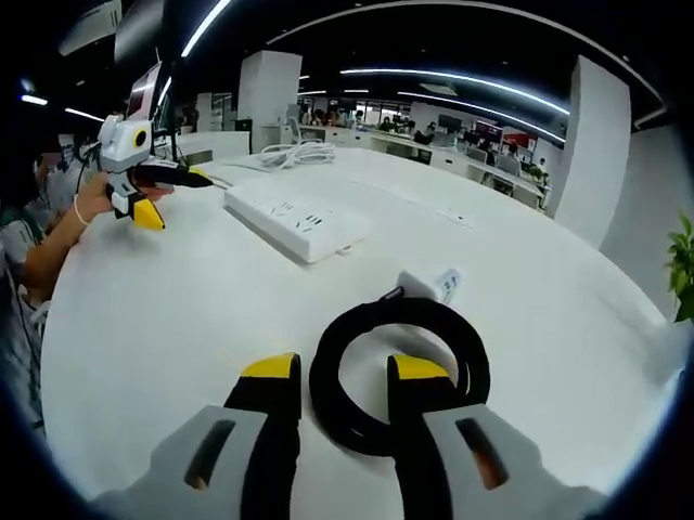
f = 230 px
I'd like the distance from the camera to the white charger near (428,286).
Answer:
The camera is 14.4 cm from the white charger near (428,286).
Please tell me whether pixel (395,328) or pixel (370,250) is farther from the camera.
Answer:
Pixel (370,250) is more distant.
Is pixel (273,341) less than 30 cm away from where the picture was taken?
Answer:
Yes.
Is the separation between pixel (285,70) and the camera under 800 cm?
Answer:
Yes.
Using depth, how far is the white charger near (428,286) from pixel (343,204)?
Answer:
My estimate is 24.2 cm.
